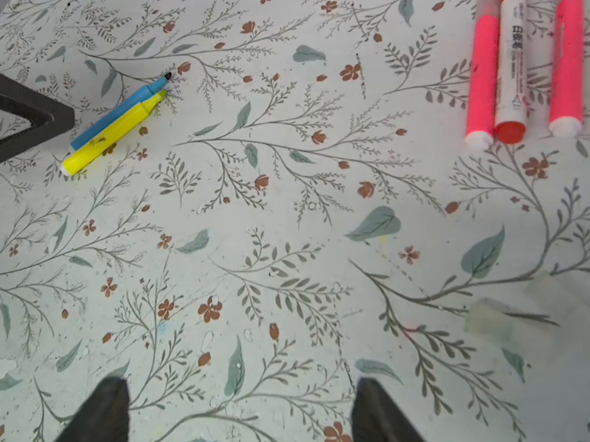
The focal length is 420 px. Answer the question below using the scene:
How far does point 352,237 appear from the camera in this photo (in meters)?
0.282

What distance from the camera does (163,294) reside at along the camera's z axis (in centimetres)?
30.6

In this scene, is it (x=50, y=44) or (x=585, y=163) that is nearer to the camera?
(x=585, y=163)

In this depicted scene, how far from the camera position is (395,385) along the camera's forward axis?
0.245 meters

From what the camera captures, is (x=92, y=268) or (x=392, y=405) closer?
(x=392, y=405)

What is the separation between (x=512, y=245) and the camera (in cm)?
25.4

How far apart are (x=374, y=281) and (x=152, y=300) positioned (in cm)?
15.8

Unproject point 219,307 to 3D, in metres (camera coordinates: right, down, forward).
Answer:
(-0.053, 0.054, 0.290)

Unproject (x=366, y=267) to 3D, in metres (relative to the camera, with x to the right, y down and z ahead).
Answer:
(0.042, 0.025, 0.272)

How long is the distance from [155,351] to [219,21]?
0.997 feet

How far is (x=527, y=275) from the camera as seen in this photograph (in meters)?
0.247

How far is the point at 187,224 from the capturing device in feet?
1.065

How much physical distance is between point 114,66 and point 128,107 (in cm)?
9.1

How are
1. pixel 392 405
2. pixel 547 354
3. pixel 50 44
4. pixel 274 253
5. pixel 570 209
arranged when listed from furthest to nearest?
pixel 50 44, pixel 274 253, pixel 570 209, pixel 547 354, pixel 392 405

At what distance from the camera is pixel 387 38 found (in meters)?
0.337

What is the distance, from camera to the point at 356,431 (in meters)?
0.101

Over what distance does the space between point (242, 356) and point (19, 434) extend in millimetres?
175

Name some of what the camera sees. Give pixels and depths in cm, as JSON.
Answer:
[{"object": "red pen", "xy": [512, 56], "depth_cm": 27.9}, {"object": "mat", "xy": [228, 252], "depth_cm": 30.4}]
